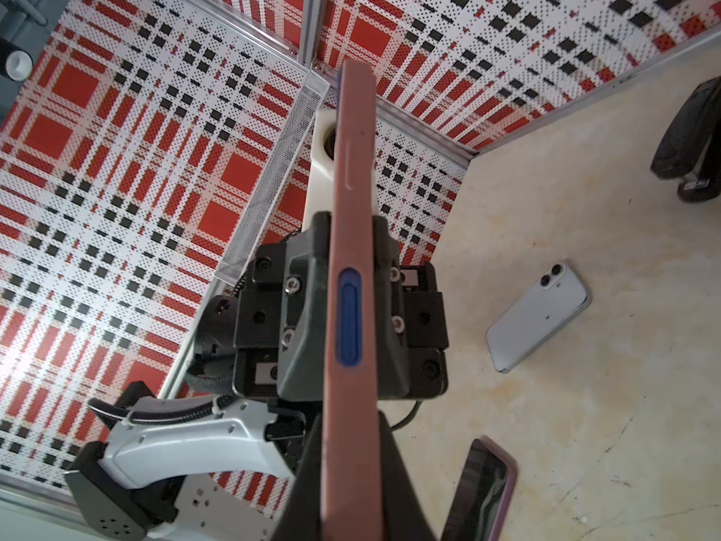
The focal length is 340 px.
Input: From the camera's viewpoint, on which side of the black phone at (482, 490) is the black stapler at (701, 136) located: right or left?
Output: Right
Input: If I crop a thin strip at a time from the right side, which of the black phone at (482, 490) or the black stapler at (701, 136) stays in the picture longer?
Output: The black phone
